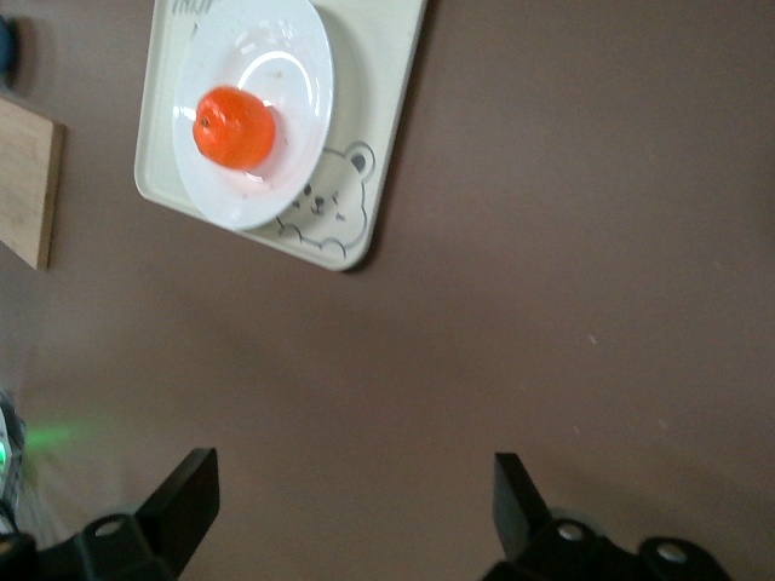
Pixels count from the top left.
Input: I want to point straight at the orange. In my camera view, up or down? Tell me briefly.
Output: In the picture, up.
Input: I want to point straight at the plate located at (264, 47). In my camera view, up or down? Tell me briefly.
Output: In the picture, up.
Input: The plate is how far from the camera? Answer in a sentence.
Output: The camera is 43 cm from the plate.
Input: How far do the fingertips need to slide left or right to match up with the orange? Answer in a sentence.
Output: It comes to 12 cm to the left.
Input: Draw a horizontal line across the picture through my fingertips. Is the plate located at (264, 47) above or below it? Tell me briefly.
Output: In the picture, the plate located at (264, 47) is above the fingertips.
